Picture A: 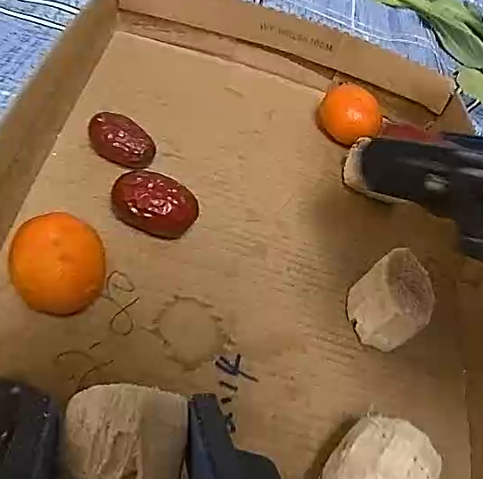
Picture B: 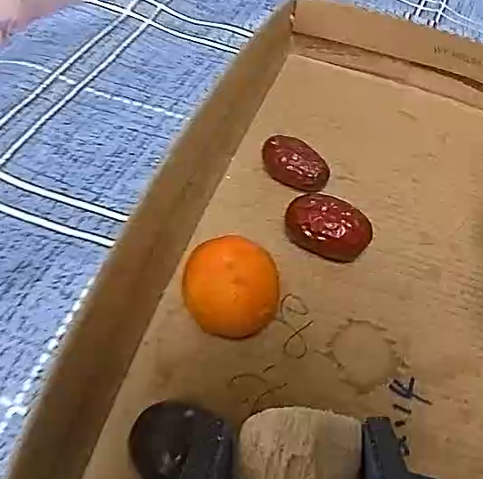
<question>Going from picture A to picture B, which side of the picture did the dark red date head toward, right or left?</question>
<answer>Right</answer>
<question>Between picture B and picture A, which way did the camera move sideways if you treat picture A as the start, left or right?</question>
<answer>Left</answer>
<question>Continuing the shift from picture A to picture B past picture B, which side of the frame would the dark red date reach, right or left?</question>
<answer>Right</answer>
